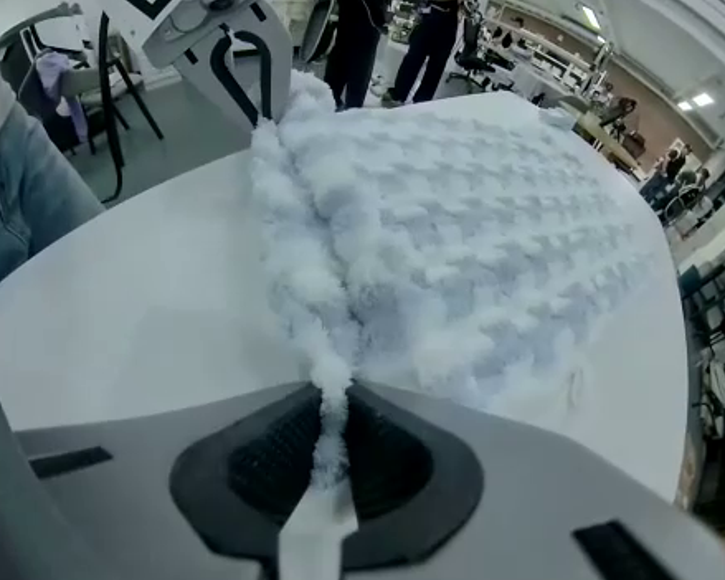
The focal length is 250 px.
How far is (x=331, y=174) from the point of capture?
0.149 m

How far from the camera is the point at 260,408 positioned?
0.278ft

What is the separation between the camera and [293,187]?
151 mm

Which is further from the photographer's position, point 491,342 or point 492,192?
point 492,192

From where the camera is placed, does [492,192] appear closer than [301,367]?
No

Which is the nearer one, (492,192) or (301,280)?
(301,280)

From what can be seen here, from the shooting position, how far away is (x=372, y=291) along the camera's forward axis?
138 millimetres

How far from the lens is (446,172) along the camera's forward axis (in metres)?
0.229

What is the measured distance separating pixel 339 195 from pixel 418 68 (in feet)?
8.570

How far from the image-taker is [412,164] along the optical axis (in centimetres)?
22.3

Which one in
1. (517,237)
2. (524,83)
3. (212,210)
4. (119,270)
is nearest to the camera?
(119,270)

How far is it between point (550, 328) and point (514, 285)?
0.141ft

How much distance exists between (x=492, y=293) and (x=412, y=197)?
9.8 cm

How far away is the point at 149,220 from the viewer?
0.480 ft

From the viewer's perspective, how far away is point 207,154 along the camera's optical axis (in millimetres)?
1232

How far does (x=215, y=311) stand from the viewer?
0.431 feet

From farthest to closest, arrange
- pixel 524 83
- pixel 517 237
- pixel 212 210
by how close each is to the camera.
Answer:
pixel 524 83
pixel 517 237
pixel 212 210

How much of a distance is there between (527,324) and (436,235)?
3.65 inches

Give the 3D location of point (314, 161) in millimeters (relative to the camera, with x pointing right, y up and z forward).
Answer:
(-33, 90, 158)

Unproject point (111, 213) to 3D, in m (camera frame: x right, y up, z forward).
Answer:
(-0.205, 0.057, 0.139)

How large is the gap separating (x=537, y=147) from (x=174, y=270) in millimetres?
519

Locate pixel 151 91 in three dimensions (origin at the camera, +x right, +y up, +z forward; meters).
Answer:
(-2.057, 1.906, 1.465)

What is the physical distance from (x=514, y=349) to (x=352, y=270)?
122mm
